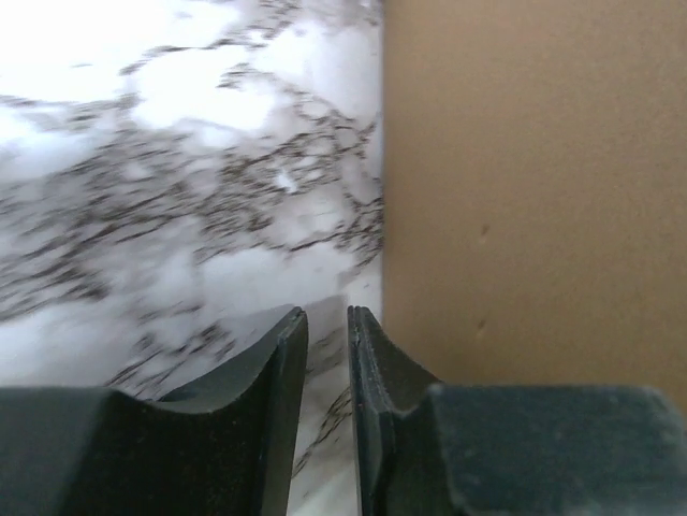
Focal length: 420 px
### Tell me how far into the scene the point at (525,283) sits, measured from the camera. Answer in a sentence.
The point at (525,283) sits about 12.8 cm away.

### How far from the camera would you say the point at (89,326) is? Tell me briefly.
Maybe 10.7 cm.

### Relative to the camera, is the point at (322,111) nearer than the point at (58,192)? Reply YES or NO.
NO

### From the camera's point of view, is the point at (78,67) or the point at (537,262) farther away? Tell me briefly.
the point at (537,262)

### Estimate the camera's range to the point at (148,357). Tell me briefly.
About 11.7 cm.

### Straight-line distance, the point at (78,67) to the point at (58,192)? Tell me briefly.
About 3.2 cm apart.

